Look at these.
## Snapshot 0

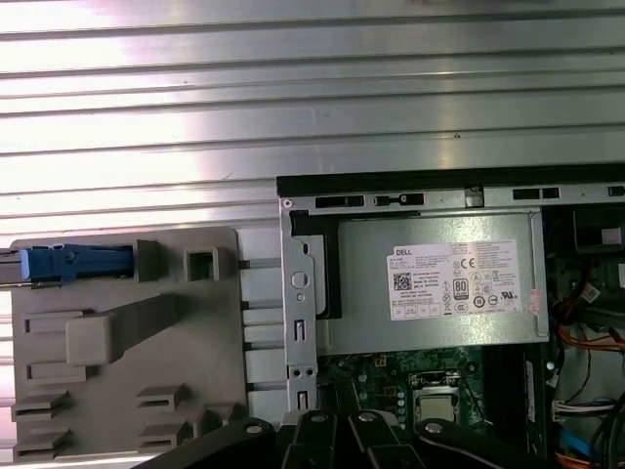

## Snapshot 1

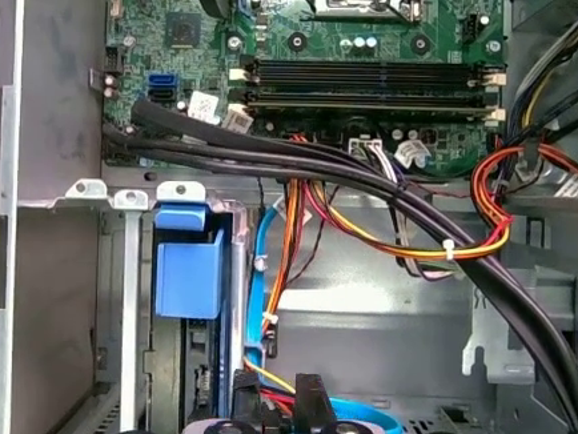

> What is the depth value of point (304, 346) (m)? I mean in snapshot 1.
0.343
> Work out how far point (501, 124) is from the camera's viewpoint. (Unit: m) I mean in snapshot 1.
0.323
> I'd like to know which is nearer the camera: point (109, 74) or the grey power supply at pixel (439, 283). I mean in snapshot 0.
grey power supply at pixel (439, 283)
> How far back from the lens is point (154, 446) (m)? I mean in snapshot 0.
0.345
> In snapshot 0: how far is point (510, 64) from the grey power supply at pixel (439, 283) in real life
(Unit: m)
0.296
